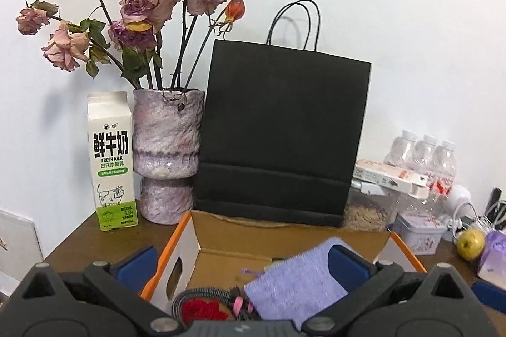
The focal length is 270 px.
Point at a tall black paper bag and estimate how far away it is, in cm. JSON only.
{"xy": [283, 115], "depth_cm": 40.3}
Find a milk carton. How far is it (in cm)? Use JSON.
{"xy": [108, 110], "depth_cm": 37.7}
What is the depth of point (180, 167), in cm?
43.4
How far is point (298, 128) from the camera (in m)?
0.41
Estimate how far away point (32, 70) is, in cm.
49.1
